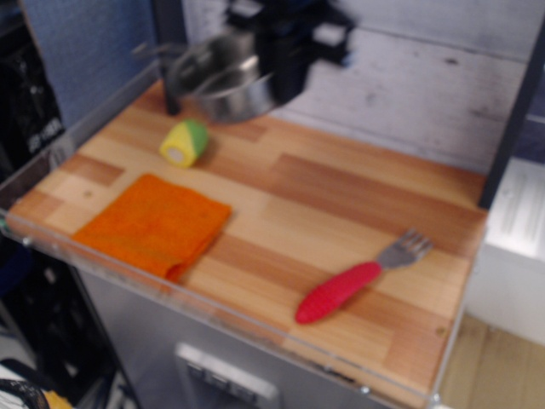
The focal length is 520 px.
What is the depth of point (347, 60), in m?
0.315
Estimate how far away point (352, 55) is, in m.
0.318
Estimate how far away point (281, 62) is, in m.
0.335
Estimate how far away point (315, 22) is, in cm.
30.6
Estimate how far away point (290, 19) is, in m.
0.313
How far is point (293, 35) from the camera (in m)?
0.322
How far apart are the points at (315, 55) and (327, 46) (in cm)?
1.0
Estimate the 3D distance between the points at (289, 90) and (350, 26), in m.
0.065
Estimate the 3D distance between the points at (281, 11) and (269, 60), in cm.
4.0
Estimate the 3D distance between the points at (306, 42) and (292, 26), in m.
0.013
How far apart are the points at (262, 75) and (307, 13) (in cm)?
5.8
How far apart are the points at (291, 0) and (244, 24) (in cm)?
5.3
